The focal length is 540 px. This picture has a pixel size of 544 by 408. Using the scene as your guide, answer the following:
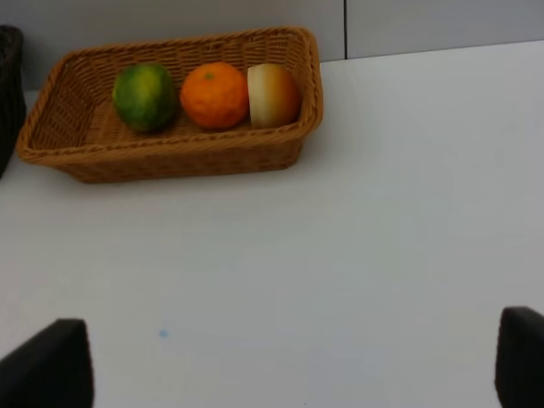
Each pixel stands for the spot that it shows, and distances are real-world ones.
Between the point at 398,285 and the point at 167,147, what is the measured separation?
211mm

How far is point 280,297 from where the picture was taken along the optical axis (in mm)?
398

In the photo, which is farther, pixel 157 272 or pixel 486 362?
pixel 157 272

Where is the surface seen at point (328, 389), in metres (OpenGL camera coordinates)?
(0.036, -0.119, -0.347)

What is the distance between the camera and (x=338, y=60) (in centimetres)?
60.6

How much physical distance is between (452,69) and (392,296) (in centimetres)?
29.9

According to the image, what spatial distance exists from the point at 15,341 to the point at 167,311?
11.1 centimetres

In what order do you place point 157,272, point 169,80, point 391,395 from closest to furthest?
point 391,395
point 157,272
point 169,80

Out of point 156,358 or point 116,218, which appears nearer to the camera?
point 156,358

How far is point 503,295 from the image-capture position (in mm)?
381

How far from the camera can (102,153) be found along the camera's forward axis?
0.440 metres

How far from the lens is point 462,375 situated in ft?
1.129

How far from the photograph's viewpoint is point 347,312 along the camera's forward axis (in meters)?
0.384

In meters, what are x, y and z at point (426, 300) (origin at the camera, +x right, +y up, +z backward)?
(0.110, -0.069, -0.384)

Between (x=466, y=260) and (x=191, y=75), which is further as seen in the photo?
(x=191, y=75)

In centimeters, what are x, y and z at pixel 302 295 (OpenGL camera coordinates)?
(2.2, -6.8, -39.8)

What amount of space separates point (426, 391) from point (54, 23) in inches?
19.42

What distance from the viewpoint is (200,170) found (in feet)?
1.593

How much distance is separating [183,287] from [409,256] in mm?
175

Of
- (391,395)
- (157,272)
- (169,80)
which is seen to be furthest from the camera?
(169,80)

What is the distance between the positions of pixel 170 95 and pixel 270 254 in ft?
0.629

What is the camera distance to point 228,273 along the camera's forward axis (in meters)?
0.419

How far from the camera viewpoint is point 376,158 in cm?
49.1
